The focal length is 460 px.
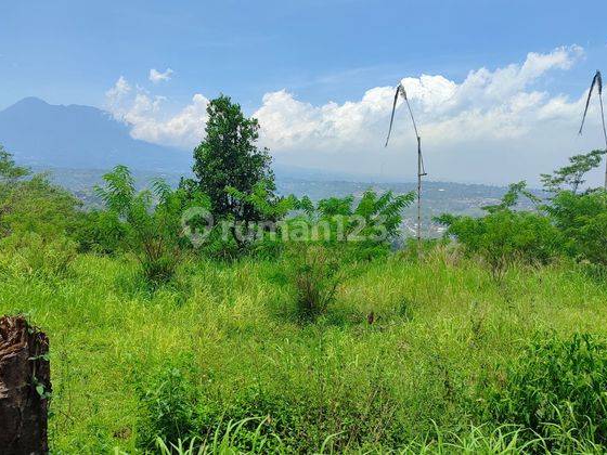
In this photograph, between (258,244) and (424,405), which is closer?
(424,405)

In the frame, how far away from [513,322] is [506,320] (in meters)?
0.09

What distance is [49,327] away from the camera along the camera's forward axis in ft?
16.3

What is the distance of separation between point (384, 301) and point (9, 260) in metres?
5.51

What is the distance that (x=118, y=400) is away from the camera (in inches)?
142

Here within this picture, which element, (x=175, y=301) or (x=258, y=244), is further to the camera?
(x=258, y=244)

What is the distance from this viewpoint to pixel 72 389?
3.66 metres

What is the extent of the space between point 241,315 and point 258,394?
2348 mm

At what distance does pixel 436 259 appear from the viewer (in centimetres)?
901

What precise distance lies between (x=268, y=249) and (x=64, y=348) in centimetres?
357

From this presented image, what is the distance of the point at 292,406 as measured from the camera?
331 cm

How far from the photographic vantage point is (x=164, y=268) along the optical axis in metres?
6.84

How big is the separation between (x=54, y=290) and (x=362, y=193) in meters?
4.44

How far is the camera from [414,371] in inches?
152

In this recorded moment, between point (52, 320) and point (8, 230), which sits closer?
point (52, 320)

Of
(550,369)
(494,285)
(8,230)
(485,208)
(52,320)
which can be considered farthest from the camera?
(485,208)

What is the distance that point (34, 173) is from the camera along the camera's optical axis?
99.6 ft

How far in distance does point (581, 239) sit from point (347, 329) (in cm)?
543

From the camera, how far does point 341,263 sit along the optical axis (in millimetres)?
6125

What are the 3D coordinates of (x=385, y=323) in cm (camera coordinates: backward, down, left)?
(-572, 117, -100)

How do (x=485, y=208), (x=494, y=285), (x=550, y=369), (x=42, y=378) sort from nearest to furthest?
(x=42, y=378) → (x=550, y=369) → (x=494, y=285) → (x=485, y=208)

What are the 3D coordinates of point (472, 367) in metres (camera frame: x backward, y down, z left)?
(-4.08, 1.21, -1.45)

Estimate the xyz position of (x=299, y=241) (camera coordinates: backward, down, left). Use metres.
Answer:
(-6.03, 0.18, 0.05)
